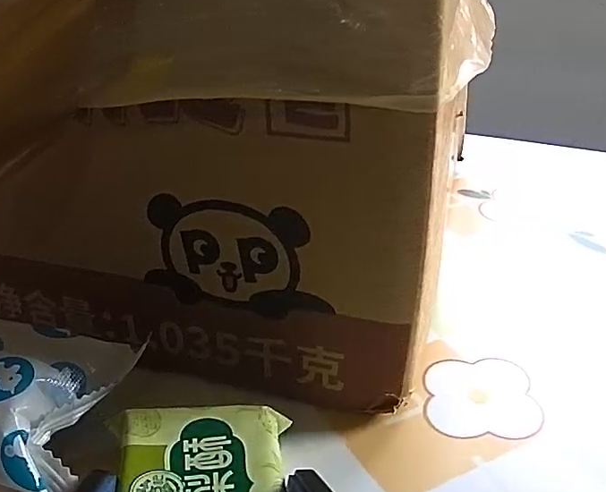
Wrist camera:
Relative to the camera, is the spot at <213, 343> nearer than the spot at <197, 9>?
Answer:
Nope
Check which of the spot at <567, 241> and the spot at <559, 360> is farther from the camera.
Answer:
spot at <567, 241>
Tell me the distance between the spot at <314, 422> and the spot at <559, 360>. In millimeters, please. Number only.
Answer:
91
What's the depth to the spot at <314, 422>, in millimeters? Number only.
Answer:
196
